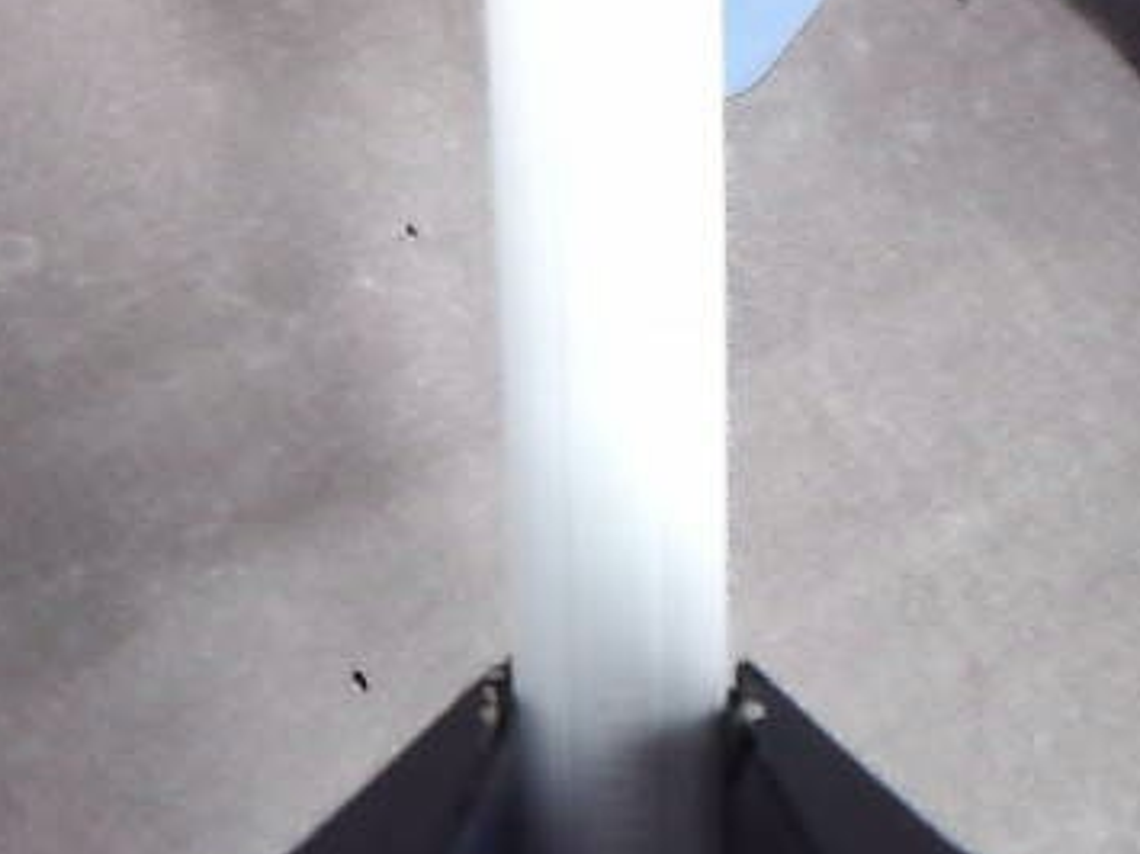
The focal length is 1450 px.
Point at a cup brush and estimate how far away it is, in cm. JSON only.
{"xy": [602, 226], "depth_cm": 10.9}
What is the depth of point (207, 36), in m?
0.405
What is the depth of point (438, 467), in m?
0.370
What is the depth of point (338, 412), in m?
0.370
